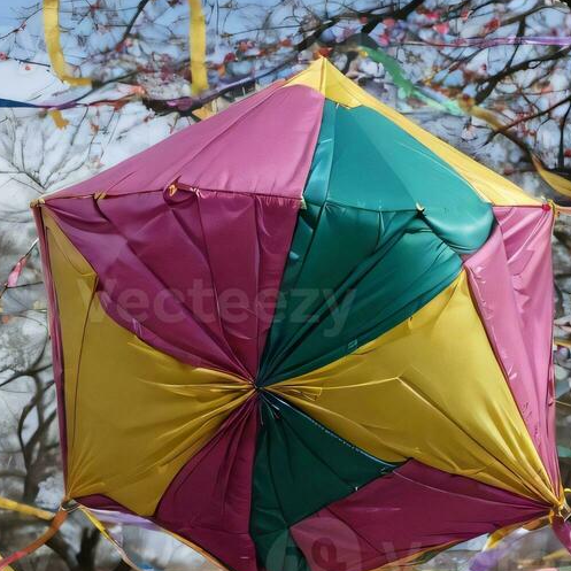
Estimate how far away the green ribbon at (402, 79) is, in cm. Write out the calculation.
Edges: (349, 36), (460, 116)
True size ≈ 37.4 cm
Size in the image = √((460 − 349)² + (116 − 36)²) = 137 px
Focal length ≈ 1330 px
Distance from the camera = focal length × true size ÷ size in the image = 1330 × 37.4 ÷ 137 = 363.1 cm
